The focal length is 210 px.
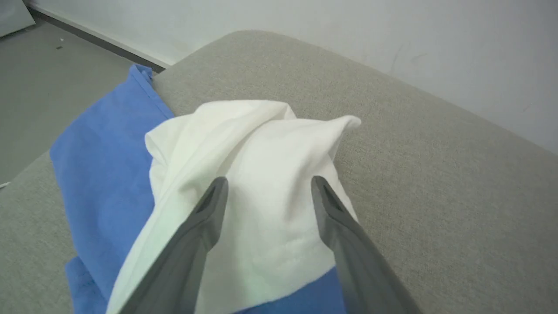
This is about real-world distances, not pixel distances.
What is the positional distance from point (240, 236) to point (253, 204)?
0.056 feet

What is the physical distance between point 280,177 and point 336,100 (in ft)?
0.604

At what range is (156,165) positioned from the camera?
0.155 m

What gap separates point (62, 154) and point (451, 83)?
0.611 m

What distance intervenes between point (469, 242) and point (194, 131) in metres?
0.229

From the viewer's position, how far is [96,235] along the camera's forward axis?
0.141m

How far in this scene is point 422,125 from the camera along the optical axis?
0.249 metres

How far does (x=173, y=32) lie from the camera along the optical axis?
69.4cm

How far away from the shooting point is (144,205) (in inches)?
6.15

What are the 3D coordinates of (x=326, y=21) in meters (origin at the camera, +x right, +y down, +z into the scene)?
(0.105, -0.283, 0.460)

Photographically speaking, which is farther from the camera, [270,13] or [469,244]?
[270,13]

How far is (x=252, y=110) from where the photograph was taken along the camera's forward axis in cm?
14.5

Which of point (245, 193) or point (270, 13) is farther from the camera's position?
point (270, 13)

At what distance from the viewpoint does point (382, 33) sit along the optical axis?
1.397 feet

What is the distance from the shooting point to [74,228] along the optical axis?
0.464 feet

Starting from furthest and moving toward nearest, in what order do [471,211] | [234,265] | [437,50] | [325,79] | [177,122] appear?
[437,50]
[325,79]
[471,211]
[177,122]
[234,265]

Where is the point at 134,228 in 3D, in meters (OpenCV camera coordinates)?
(-0.098, 0.053, 0.145)

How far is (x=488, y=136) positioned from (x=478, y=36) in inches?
8.85

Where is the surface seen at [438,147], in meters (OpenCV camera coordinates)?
(0.174, -0.004, 0.228)

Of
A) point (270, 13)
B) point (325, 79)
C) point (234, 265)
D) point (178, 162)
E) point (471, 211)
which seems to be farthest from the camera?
point (270, 13)

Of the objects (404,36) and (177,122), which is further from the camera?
(404,36)

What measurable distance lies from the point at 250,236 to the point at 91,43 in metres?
1.294

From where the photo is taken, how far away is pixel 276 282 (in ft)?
0.341
